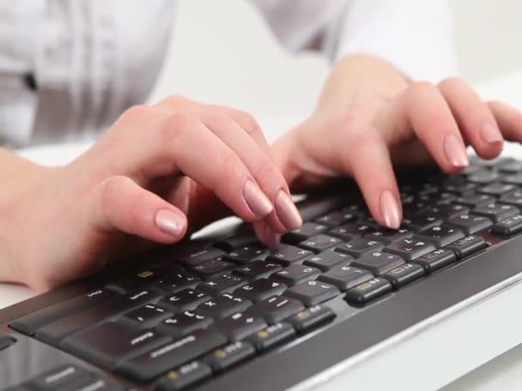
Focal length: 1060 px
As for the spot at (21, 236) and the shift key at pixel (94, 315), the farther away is the spot at (21, 236).
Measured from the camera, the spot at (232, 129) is 44.8 cm away.
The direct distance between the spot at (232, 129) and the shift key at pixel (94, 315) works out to 11.1 cm.
